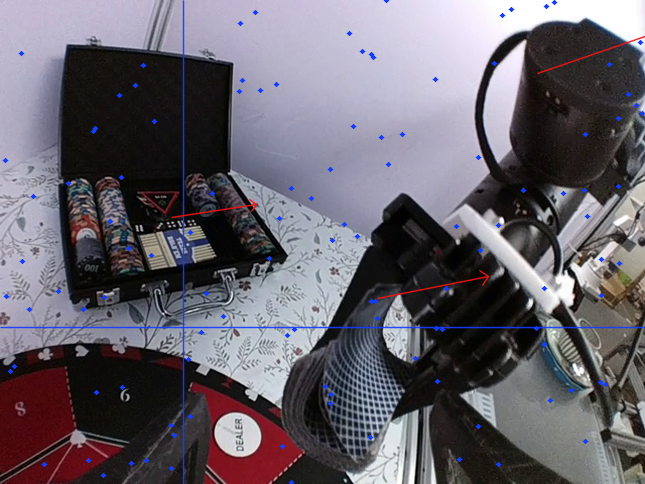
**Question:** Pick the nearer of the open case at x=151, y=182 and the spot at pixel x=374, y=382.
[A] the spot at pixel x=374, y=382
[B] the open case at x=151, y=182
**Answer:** A

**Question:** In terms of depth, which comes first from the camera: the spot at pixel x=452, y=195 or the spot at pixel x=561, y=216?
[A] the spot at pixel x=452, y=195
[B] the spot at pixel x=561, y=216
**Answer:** B

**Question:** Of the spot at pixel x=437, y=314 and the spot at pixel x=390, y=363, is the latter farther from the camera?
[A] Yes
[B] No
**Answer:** A

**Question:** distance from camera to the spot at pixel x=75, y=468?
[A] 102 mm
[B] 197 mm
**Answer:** B

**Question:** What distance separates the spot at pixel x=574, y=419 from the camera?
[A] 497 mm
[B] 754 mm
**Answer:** A

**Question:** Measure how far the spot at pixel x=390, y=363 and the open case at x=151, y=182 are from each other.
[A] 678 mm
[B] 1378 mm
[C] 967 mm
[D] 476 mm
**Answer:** D

